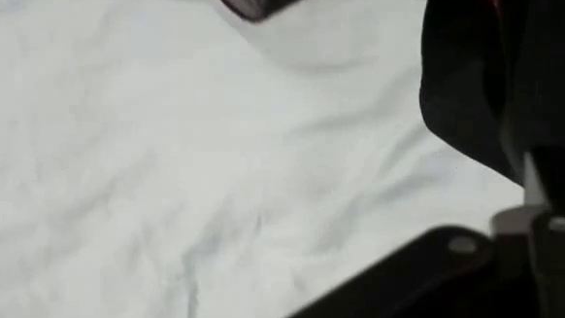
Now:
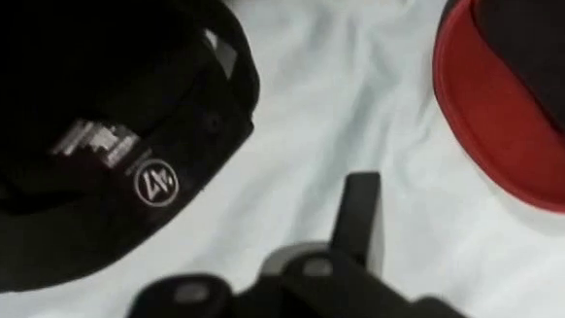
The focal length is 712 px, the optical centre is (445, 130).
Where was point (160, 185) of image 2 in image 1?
moved
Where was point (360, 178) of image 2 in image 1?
moved
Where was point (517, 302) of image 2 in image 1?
out of view
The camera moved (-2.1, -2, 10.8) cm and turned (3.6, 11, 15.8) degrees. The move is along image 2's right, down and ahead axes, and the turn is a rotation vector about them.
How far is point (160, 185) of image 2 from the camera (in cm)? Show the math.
Same point in image 1: it moved, so can't triangulate
Depth by eye ≈ 33.0 cm
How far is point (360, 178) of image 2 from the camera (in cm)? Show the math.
Same point in image 1: it moved, so can't triangulate
Depth by eye ≈ 15.2 cm
